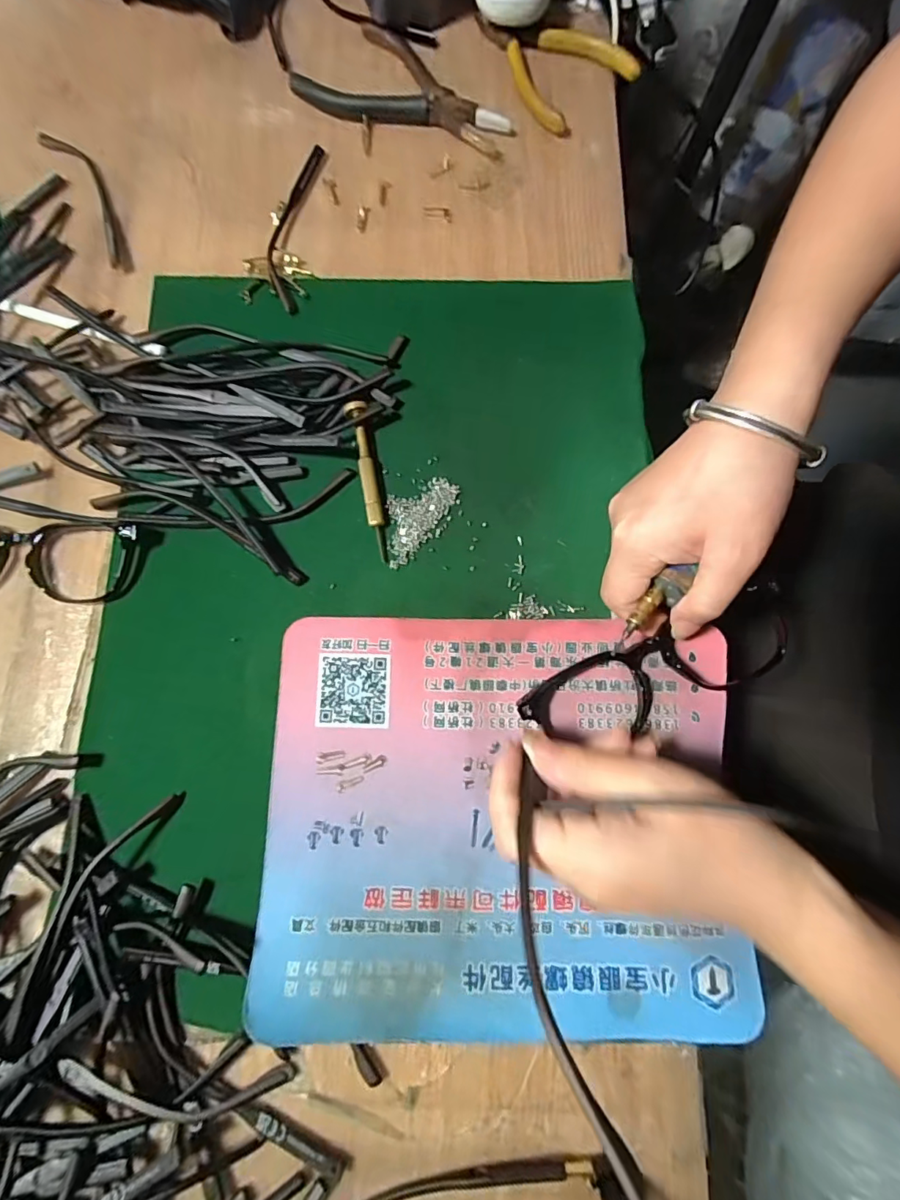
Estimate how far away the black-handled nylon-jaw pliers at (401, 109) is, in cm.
34.6
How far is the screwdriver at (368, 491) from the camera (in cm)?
28.8
